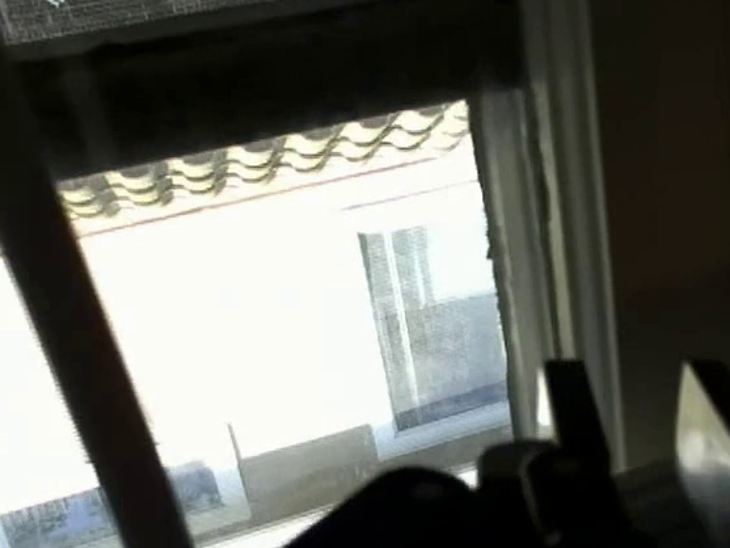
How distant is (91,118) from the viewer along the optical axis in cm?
23.0

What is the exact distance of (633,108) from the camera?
22.9 cm

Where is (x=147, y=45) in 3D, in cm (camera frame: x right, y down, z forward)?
(-4.9, -5.2, 23.0)

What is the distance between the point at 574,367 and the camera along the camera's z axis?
16.0 centimetres

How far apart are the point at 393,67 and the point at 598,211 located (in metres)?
0.062

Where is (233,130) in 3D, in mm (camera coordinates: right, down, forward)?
(-31, -34, 238)

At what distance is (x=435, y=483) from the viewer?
0.119 m

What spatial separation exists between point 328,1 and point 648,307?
11.1 cm

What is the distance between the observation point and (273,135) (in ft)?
0.797

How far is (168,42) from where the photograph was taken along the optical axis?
0.231 m

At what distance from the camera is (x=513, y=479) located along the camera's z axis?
5.21 inches

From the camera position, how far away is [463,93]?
0.829 ft

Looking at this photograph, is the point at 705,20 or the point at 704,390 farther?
the point at 705,20

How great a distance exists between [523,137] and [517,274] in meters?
0.049

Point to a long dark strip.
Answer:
(47, 243)

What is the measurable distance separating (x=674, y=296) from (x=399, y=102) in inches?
3.44
